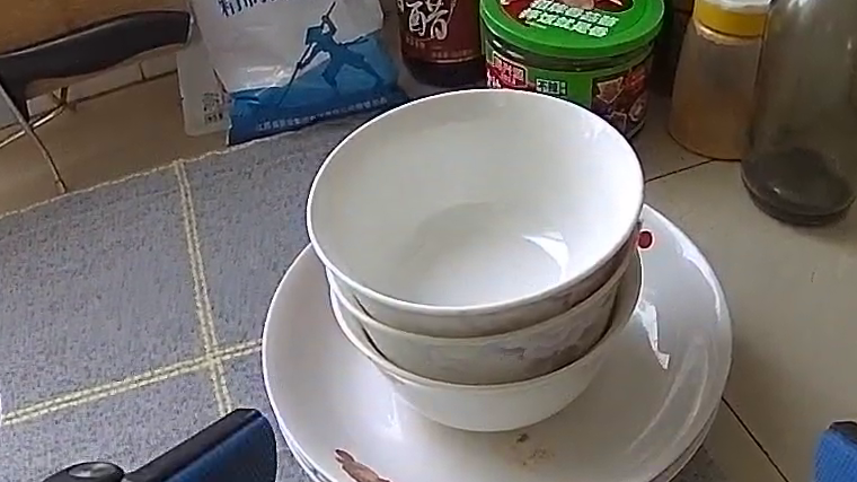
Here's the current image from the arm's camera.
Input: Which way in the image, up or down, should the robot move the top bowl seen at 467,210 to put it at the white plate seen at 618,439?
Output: down
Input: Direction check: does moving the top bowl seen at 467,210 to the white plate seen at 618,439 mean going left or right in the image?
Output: right
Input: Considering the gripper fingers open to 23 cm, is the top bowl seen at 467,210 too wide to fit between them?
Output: no
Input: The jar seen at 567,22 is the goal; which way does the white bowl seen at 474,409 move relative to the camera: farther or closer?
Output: farther
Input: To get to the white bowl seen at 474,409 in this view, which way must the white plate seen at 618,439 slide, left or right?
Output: left
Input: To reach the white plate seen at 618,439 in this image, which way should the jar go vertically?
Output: down
